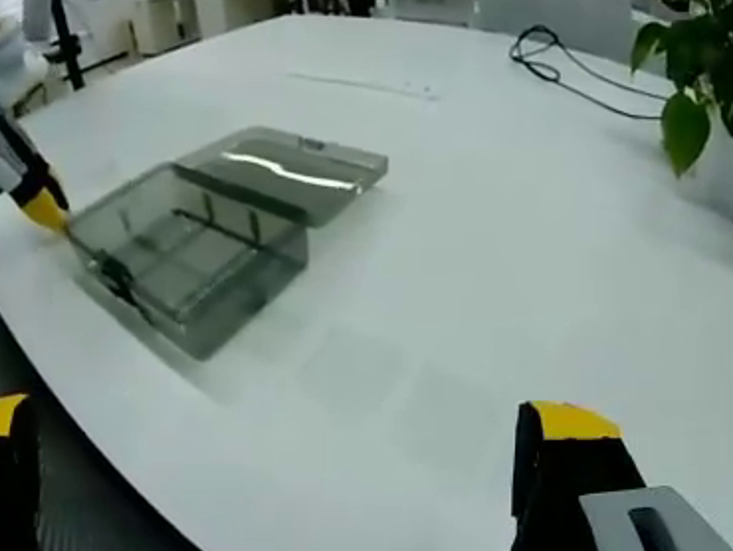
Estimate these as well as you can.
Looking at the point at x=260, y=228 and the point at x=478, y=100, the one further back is the point at x=478, y=100.
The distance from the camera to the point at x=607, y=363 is 24.4 cm.
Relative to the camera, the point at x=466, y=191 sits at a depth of 38.8 cm.
